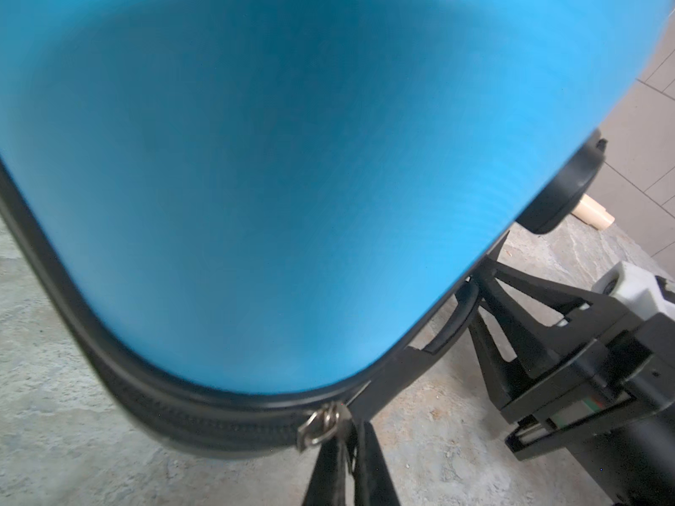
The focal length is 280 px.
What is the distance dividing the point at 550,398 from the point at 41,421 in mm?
262

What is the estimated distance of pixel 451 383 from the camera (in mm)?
206

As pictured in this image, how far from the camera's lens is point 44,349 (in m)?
0.16

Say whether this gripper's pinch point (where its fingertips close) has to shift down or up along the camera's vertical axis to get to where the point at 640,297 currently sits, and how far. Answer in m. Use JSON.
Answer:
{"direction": "up", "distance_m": 0.031}

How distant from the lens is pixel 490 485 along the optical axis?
0.17 m

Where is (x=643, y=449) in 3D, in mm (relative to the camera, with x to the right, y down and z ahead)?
(148, 89, 128)

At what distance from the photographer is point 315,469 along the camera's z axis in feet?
0.22

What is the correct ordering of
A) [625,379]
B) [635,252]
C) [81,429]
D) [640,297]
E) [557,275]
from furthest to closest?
[635,252] → [557,275] → [640,297] → [81,429] → [625,379]

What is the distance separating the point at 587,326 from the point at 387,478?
151 millimetres

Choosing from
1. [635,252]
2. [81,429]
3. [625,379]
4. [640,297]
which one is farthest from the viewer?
[635,252]

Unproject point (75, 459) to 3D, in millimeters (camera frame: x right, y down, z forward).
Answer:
(-123, 91, 133)

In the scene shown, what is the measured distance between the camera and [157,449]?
14.2cm

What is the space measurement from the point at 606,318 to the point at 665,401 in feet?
0.15

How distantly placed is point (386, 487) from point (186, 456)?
5.08 inches

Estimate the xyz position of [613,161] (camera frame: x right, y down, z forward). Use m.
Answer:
(0.620, -0.191, 0.627)

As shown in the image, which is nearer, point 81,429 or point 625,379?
point 625,379

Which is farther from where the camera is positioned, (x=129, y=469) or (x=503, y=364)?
(x=503, y=364)

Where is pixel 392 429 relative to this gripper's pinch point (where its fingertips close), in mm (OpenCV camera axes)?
(33, 51, 84)

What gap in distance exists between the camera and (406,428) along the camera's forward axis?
17.8cm

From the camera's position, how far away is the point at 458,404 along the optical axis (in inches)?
7.76

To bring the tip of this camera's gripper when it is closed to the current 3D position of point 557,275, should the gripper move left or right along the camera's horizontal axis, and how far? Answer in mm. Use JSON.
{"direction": "right", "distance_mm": 267}

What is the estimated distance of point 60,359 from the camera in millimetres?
158

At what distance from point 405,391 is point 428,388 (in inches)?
0.74

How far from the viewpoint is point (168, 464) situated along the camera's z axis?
0.457ft

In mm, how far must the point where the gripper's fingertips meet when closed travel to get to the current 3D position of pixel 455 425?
136

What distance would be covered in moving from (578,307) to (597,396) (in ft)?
0.17

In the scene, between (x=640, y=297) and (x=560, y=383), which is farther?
(x=640, y=297)
